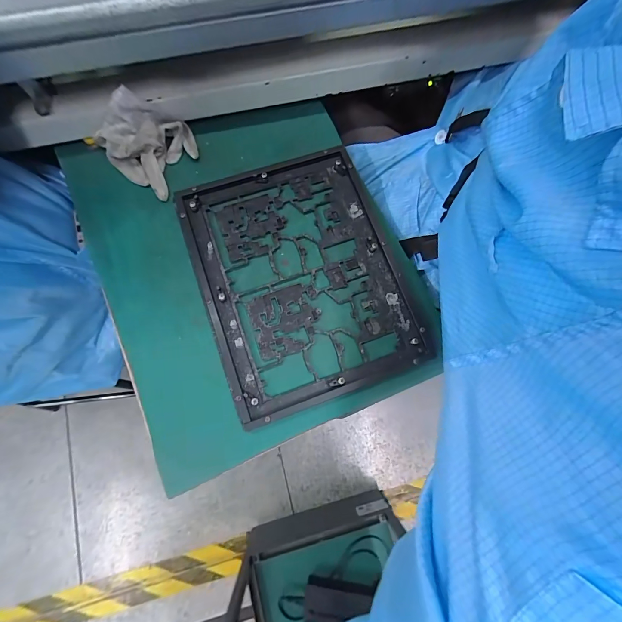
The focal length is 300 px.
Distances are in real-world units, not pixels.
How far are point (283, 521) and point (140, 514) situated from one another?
43.2 centimetres

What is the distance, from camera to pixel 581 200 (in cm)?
17.9

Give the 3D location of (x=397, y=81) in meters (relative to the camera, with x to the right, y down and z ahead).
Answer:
(0.138, -0.367, 0.482)

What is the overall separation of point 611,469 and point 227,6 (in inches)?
19.78

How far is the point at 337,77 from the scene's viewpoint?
45.2 centimetres

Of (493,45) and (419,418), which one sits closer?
(493,45)

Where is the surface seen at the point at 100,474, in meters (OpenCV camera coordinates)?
(-0.651, 0.506, 0.934)

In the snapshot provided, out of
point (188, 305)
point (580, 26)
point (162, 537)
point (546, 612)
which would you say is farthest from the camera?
point (162, 537)

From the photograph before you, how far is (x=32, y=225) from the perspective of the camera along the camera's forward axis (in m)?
0.417

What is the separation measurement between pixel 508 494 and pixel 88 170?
610 millimetres

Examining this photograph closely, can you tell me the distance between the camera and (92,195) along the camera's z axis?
0.443m

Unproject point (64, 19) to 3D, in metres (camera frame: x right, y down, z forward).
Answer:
(-0.249, -0.294, 0.305)

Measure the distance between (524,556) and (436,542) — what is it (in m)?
0.082

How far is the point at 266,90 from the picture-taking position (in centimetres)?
44.4

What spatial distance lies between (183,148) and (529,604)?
58.2 cm

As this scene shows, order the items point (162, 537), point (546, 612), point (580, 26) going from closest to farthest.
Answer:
point (546, 612)
point (580, 26)
point (162, 537)

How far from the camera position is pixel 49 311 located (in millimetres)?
481

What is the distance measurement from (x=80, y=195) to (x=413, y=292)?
50.4 centimetres

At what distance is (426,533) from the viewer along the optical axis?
0.776ft

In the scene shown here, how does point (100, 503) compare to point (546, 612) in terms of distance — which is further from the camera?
point (100, 503)

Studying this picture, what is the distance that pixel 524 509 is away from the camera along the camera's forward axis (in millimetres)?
166

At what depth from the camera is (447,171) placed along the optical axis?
417mm

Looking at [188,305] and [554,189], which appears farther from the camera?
[188,305]
